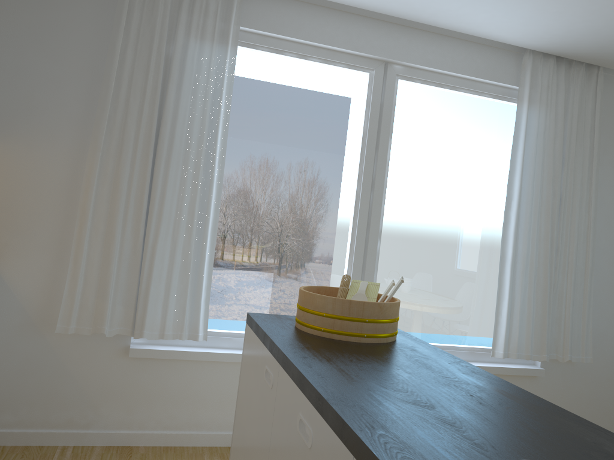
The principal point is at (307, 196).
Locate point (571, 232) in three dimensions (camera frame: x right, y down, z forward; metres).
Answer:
(1.84, 0.25, 3.70)

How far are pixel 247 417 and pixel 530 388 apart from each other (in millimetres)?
2570

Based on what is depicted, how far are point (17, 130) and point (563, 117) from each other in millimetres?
3448

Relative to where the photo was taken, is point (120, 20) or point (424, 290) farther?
point (424, 290)

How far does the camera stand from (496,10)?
3096 millimetres

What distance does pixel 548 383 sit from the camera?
370 cm

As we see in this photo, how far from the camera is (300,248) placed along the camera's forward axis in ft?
10.9

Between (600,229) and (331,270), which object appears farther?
(600,229)

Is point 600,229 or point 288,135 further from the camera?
point 600,229

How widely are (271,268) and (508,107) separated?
2.04 metres

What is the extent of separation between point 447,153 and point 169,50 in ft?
6.31

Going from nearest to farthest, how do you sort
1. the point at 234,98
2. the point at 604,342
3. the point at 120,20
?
the point at 120,20 → the point at 234,98 → the point at 604,342

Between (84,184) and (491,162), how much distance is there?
265 centimetres

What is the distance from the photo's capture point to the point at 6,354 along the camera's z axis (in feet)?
9.15

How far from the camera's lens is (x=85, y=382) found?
2891 millimetres

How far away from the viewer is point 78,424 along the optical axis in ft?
9.43

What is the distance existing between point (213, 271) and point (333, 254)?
0.76m

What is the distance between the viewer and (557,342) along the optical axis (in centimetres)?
362

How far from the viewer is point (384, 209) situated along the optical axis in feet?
11.5

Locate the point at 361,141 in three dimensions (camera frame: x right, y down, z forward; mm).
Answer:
(357, -361, 3453)

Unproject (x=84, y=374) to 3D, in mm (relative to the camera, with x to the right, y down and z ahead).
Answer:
(-1213, 968, 2891)

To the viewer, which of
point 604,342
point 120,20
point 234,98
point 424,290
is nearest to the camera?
point 120,20

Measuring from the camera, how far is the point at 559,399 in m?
3.72
